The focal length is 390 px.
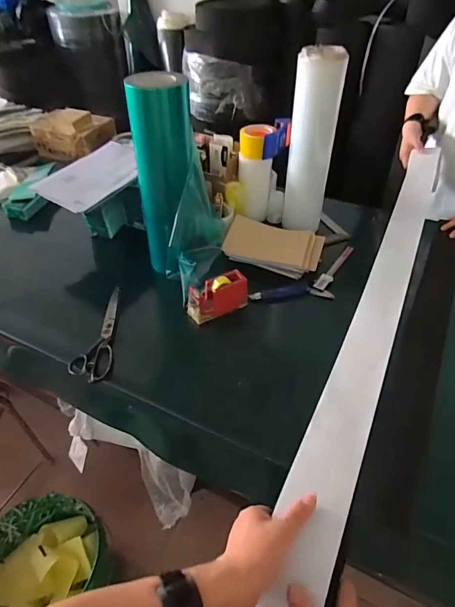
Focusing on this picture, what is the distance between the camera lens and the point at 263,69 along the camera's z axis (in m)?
1.666

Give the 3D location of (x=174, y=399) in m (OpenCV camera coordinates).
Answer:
(-0.145, 0.263, 1.085)

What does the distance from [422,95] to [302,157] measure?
0.570 meters

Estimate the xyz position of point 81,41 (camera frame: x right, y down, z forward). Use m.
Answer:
(-0.851, -1.530, 2.250)

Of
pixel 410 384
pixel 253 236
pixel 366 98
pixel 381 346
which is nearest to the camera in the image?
pixel 381 346

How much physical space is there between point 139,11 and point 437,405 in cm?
243.6

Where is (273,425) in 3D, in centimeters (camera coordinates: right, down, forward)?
(13.3, 35.7, 116.5)

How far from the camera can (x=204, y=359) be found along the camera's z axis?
1.131m

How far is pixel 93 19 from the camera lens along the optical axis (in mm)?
2201

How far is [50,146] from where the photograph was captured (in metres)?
1.366

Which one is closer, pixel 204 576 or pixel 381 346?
pixel 204 576

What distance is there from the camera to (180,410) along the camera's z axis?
1.087 m

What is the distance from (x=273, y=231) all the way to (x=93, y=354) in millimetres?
602

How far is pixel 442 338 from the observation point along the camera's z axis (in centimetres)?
97.4

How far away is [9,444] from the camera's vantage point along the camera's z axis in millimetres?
1291

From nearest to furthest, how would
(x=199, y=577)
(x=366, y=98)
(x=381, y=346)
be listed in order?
1. (x=199, y=577)
2. (x=381, y=346)
3. (x=366, y=98)

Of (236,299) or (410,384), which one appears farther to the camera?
(410,384)

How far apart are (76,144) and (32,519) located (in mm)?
1148

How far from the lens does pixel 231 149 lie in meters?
1.159

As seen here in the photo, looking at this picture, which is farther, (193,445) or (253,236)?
(253,236)

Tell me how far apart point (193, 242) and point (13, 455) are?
98.3 centimetres

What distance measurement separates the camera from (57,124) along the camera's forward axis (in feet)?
4.293

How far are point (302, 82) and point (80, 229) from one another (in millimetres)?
863
